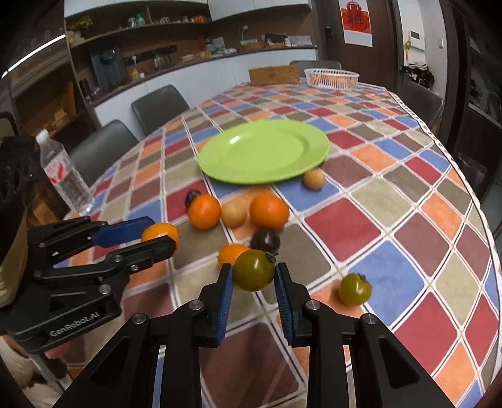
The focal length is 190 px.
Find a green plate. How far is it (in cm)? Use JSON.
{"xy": [262, 152], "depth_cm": 31.5}
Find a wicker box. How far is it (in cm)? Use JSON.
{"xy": [283, 74], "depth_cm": 76.9}
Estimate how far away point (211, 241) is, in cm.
21.0
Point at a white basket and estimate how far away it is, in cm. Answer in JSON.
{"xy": [317, 77], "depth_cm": 65.6}
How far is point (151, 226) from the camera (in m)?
0.143
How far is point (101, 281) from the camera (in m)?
0.074
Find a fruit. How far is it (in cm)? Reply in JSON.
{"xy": [255, 265], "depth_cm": 11.3}
